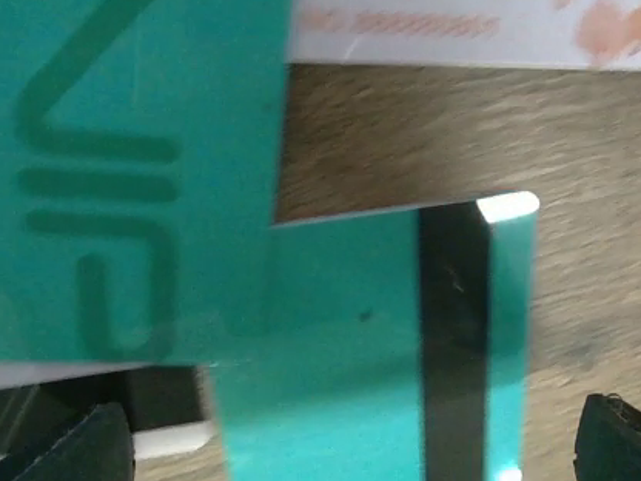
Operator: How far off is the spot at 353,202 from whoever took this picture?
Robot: Approximately 0.089 m
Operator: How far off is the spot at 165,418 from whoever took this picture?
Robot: Approximately 0.100 m
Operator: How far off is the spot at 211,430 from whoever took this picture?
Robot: Approximately 0.103 m
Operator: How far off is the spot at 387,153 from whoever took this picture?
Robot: Approximately 0.086 m
